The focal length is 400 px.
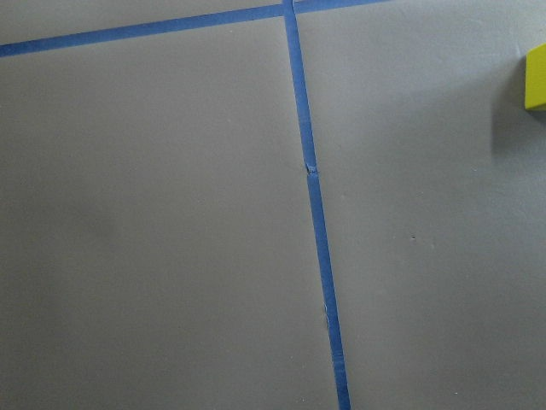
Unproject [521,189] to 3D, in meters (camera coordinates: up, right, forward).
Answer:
(0.015, 0.211, 0.336)

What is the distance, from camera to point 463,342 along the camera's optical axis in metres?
0.34

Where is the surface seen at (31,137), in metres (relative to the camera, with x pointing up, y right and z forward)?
(0.058, -0.201, 0.330)

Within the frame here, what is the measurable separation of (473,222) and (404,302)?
0.295 feet

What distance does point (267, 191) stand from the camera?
0.33 m

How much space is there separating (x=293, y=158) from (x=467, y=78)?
0.529 feet

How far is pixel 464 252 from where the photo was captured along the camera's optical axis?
0.34m

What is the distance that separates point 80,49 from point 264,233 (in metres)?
0.22

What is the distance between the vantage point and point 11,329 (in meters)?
0.34

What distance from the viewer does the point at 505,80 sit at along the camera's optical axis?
0.33m

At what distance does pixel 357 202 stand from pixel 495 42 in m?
0.18

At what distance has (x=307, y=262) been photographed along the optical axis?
0.34 m

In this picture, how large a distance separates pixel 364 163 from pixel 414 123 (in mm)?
53

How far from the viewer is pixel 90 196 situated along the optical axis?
333 mm

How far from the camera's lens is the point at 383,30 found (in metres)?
0.33

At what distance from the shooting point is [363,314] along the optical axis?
0.34 meters

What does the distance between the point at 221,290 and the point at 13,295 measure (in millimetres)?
176

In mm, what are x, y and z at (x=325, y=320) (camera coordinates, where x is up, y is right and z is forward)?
(-97, 44, 339)
